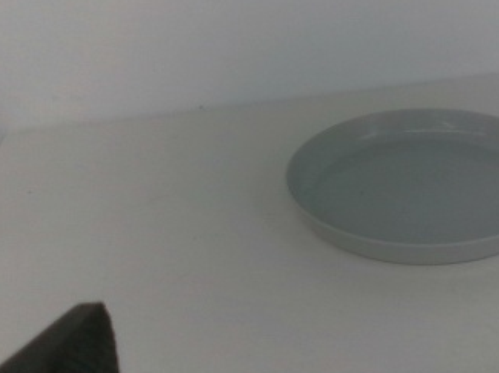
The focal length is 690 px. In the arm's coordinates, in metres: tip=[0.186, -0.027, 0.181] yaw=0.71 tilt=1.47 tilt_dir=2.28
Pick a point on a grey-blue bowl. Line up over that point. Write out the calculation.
Grey-blue bowl: pixel (429, 181)
Spot straight below the gripper: below the image
Gap right in the image ≈ 0.075 m
Gap up in the image ≈ 0.342 m
Image right, in the arm's axes = (cos(yaw), sin(yaw)) = (cos(0.71), sin(0.71)) = (0.758, 0.652)
Image up, in the arm's axes = (-sin(yaw), cos(yaw)) = (-0.652, 0.758)
Move = gap right · image right + gap up · image up = 0.075 · (0.758, 0.652) + 0.342 · (-0.652, 0.758) = (-0.166, 0.308) m
Target = tip + move = (0.186, -0.027) + (-0.166, 0.308) = (0.020, 0.281) m
Distance to move = √((-0.166)² + 0.308²) = 0.350 m
Lined up already (within 0.02 m)? 0.350 ≥ 0.02, so no
